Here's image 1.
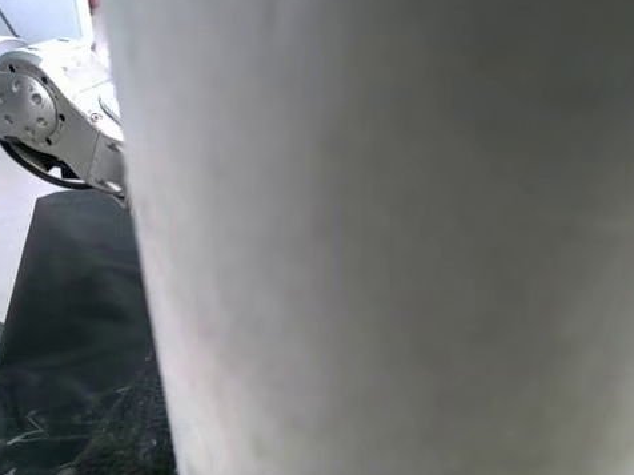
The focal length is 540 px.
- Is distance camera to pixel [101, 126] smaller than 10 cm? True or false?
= False
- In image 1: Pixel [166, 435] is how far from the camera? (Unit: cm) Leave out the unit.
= 6.7
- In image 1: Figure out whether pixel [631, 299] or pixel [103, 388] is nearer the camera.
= pixel [631, 299]
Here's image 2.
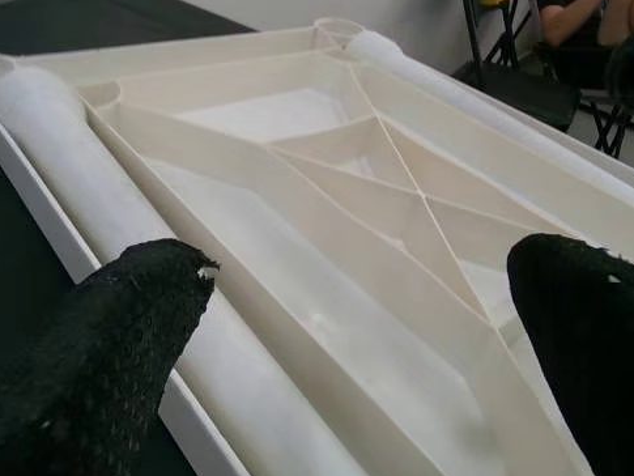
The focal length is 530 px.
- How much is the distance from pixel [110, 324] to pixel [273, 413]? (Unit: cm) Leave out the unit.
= 11.9
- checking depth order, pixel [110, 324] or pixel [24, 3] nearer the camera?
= pixel [110, 324]
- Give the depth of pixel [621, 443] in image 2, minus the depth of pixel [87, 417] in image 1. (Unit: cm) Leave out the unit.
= -16.8
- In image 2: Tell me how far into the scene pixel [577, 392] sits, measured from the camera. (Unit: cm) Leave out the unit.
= 8.0
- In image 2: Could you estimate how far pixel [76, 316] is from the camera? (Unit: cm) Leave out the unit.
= 6.9
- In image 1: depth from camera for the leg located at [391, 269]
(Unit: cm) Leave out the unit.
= 4.6
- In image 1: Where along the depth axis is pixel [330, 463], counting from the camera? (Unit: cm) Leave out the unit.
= 5.3
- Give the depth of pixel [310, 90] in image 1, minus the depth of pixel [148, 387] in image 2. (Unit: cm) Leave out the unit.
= -3.5
